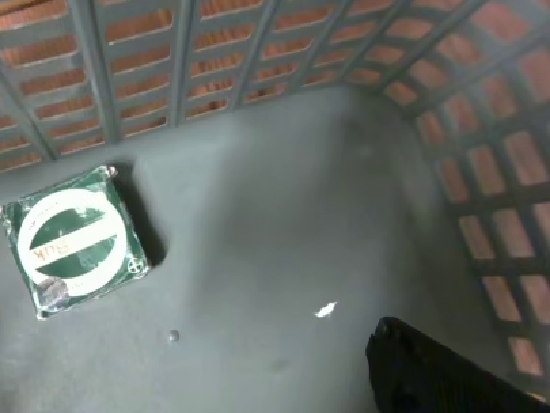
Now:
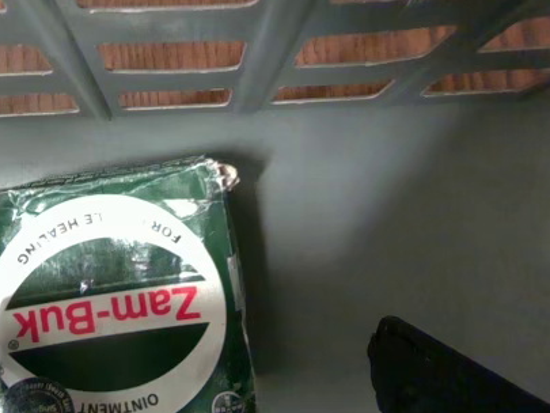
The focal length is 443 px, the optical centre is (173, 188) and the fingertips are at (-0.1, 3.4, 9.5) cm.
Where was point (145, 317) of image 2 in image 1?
[90, 238]
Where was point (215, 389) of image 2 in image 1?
[127, 260]
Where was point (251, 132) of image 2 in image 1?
[122, 152]
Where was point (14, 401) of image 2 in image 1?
[41, 290]
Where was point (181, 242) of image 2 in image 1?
[97, 202]
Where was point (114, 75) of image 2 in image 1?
[54, 139]
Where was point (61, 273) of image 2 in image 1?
[49, 229]
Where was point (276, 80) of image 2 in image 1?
[118, 126]
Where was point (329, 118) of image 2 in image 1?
[155, 138]
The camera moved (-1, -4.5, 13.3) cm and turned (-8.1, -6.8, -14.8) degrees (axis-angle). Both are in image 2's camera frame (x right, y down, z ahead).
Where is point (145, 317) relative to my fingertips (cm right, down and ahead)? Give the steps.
Same point in image 1: (90, 238)
Lens distortion: small
With the camera's turn undone = (90, 238) rotated by (8.1, 6.8, 14.8) degrees = (141, 160)
Shift in y = 160 - 317 = -157 px
Pixels from centre = 160 - 188 = -28 px
Depth = (focal length * move down - pixels from centre * move ahead) / shift = (443 * (-4.5) - (-28) * 13.3) / (-157) = (-1993.5 - (-372.4)) / (-157) = -1621.1 / (-157) = 10.3 cm
Right of the camera = (x - centre x) * depth / focal length = (145 - 173) * 10.3 / 443 = -0.7 cm
Down from the camera = (y - centre y) * depth / focal length = (317 - 188) * 10.3 / 443 = 3.0 cm
From the fingertips = (right, down, depth) - fingertips = (-0.7, 3.0, 10.3) - (-0.1, 3.4, 9.5) = (-0.6, -0.4, 0.8) cm
Would closing now pinch that exact spot? maybe
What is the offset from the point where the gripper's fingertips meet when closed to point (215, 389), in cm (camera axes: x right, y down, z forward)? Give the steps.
Same point in image 1: (127, 260)
Lens distortion: small
With the camera's turn undone = (127, 260) rotated by (8.1, 6.8, 14.8) degrees = (171, 190)
Shift in y = 190 - 389 = -199 px
Pixels from centre = 190 - 188 = 2 px
Depth = (focal length * move down - pixels from centre * move ahead) / shift = (443 * (-4.5) - 2 * 13.3) / (-199) = (-1993.5 - 26.6) / (-199) = -2020.1 / (-199) = 10.2 cm
Right of the camera = (x - centre x) * depth / focal length = (215 - 173) * 10.2 / 443 = 1.0 cm
Down from the camera = (y - centre y) * depth / focal length = (389 - 188) * 10.2 / 443 = 4.6 cm
From the fingertips = (right, down, depth) - fingertips = (1.0, 4.6, 10.2) - (-0.1, 3.4, 9.5) = (1.1, 1.2, 0.7) cm
Would closing now pinch that exact spot? maybe
